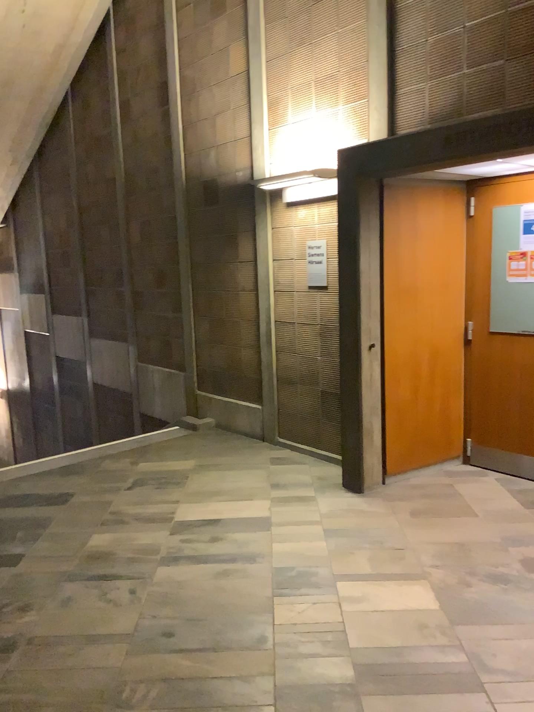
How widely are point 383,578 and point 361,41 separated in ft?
10.8

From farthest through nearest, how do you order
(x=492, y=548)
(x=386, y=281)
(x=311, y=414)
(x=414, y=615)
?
(x=311, y=414) → (x=386, y=281) → (x=492, y=548) → (x=414, y=615)

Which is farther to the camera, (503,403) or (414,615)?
(503,403)

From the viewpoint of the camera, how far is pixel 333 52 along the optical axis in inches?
161

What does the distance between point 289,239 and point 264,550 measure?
2472 mm

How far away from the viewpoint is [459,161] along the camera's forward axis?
3.19 meters

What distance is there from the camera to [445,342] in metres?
4.34

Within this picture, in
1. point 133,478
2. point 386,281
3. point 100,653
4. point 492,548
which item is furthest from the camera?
point 133,478

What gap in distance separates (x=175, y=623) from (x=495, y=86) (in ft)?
10.5

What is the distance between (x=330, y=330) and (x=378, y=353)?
0.55m

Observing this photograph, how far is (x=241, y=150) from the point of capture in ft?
16.4

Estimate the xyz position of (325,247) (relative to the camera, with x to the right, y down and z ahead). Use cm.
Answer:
(44, -74, 438)

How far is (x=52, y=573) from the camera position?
3031 mm

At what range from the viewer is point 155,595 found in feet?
9.14

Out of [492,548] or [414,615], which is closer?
[414,615]

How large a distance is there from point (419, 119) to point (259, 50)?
177 centimetres

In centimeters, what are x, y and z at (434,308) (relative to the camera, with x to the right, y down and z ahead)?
(120, -28, 424)

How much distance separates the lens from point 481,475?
4211mm

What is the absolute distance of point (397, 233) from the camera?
400cm

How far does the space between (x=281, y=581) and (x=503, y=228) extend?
273cm

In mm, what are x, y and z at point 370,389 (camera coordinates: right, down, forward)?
(700, 277, 3980)

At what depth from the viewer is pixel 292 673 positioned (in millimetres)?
2238

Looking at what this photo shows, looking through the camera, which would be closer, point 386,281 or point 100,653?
point 100,653
